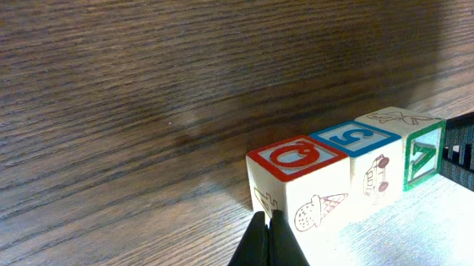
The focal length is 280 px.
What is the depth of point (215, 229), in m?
0.115
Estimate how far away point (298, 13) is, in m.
0.110
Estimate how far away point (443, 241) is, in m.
0.237
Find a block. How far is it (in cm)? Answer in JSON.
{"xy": [419, 127], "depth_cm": 12.2}
